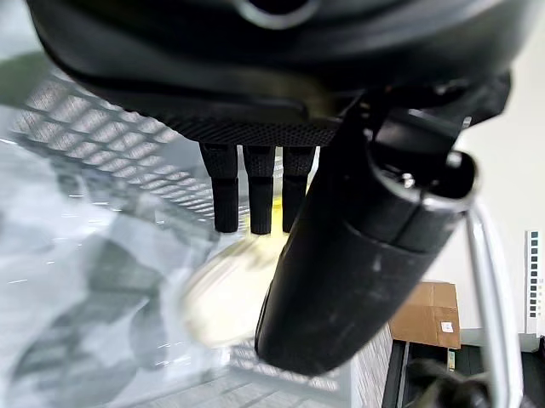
What depth does the camera see pixel <280, 57> at?
=> 4.5 centimeters
Hey, which is nearer the camera, pixel <421, 72> or pixel <307, 294>?
=> pixel <421, 72>
What's the as-the-crow-flies distance from pixel <303, 207> to pixel <320, 256>?
=> 1.4 centimeters
Let me know the depth of pixel <320, 256>.
=> 6.1 centimeters
how about pixel <303, 207>, is it farther than 3 centimeters from the camera
Write 1 for yes and 0 for no.
=> 1
Could you check if pixel <306, 203> is closer to the camera than 10 centimeters? Write 1 for yes and 0 for no.
=> 1
If you measured straight from pixel <421, 72> to pixel <280, 57> with a ruler, what would you get?
=> 2.4 centimeters
Compute the depth of pixel <462, 162> in camera coordinates.
=> 5.1 centimeters
